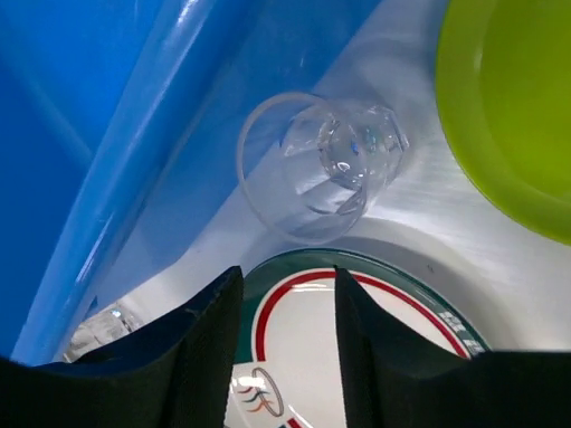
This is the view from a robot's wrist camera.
1. Compute the distance between the fingertips and the rimmed plate at (286, 388).
20.5 cm
2. Compute the distance between the fingertips and the blue bin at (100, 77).
26.7 cm
3. Compute the distance between the fingertips and the green plate at (544, 62).
14.0 cm
